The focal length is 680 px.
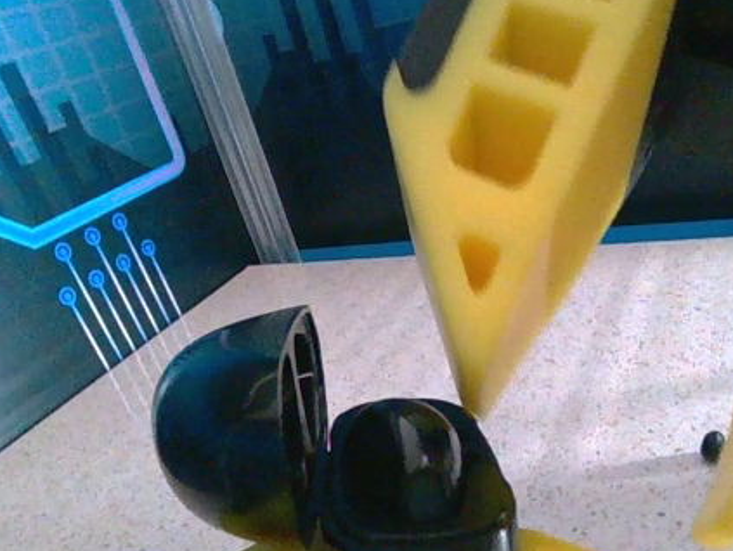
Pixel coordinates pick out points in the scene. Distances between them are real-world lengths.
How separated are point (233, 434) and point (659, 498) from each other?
33.4 centimetres

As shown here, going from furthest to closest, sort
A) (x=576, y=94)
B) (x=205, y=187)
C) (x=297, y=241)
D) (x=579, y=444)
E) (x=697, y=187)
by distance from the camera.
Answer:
(x=297, y=241) → (x=205, y=187) → (x=697, y=187) → (x=579, y=444) → (x=576, y=94)

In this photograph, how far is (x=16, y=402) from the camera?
2.052 feet

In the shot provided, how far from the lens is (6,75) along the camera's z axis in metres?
0.644

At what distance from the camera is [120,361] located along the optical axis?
2.349 ft

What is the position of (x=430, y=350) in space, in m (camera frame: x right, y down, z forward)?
(0.053, 0.062, 0.546)

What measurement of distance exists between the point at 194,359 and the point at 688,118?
3.96 inches

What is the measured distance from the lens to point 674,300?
50.5 centimetres

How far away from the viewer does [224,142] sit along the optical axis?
2.769 feet

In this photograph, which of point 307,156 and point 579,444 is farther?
point 307,156

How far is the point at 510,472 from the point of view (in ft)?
1.268

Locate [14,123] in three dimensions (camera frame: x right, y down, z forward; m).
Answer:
(-0.320, -0.137, 0.647)

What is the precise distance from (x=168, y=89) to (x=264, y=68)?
11.0cm

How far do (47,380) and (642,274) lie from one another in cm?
55.1

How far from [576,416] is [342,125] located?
19.15 inches

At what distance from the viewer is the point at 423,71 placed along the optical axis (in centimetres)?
8.0

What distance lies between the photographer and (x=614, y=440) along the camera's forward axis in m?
0.384

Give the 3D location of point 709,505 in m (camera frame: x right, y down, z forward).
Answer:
(0.038, 0.025, 0.070)

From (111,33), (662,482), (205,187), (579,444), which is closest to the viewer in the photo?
(662,482)

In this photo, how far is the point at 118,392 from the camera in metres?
0.649

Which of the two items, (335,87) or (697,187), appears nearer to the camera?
(697,187)

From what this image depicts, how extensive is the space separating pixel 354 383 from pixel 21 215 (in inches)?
14.00

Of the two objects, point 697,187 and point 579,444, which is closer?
point 579,444
